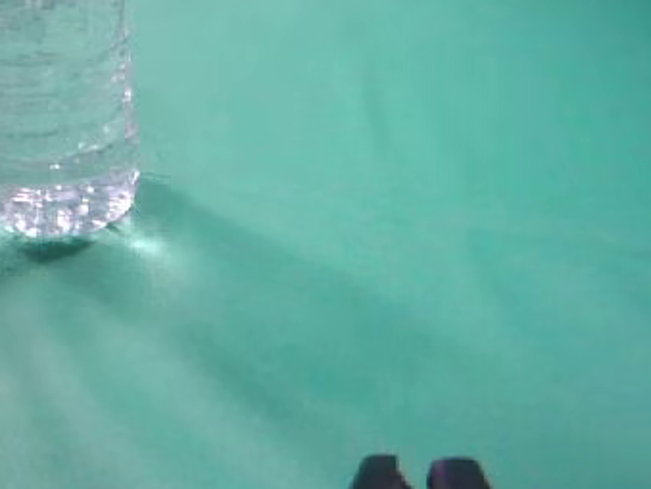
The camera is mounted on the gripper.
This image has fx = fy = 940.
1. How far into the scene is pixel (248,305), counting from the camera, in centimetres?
33.9 cm
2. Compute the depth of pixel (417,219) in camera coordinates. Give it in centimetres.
38.5 cm
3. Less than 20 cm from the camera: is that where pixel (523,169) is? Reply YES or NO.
NO
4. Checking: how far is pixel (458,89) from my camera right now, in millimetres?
473 mm
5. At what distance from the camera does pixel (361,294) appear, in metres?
0.347 m
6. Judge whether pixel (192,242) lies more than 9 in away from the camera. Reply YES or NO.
YES
